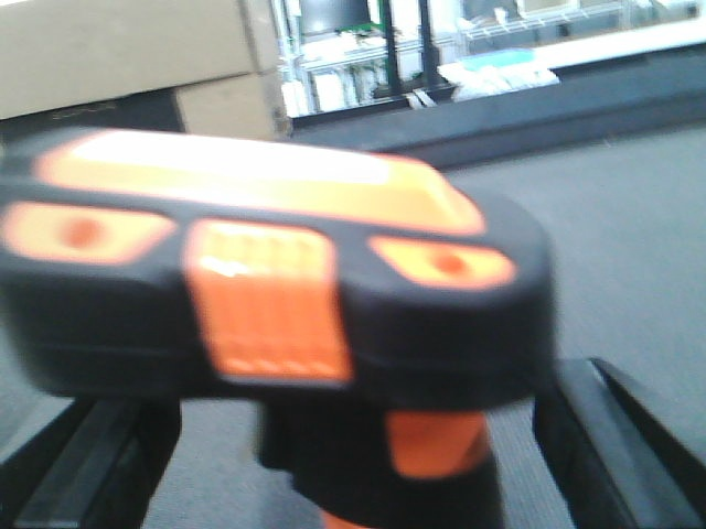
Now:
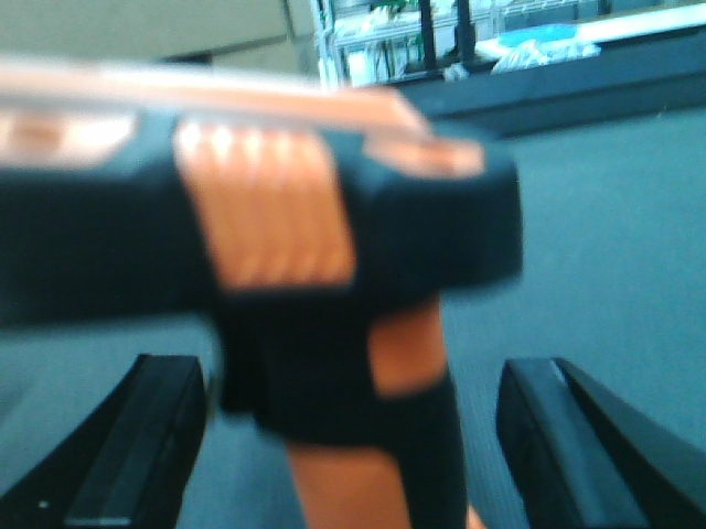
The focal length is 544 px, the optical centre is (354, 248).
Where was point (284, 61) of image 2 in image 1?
[248, 94]
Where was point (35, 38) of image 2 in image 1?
out of view
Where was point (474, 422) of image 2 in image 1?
hidden
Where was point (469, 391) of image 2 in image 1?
hidden
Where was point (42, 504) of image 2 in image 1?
on the gripper
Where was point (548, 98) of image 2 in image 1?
[504, 128]
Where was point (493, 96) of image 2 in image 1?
[452, 127]
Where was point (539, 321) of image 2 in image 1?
hidden
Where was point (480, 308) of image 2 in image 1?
hidden
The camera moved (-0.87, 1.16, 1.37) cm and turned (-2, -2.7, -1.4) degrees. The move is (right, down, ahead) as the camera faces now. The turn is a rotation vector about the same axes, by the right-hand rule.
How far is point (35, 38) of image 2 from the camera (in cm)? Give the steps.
Same point in image 1: out of view, so can't triangulate
Depth by eye ≈ 69.5 cm
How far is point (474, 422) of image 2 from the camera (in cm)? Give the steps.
Same point in image 1: hidden, so can't triangulate
Depth by eye ≈ 25.4 cm
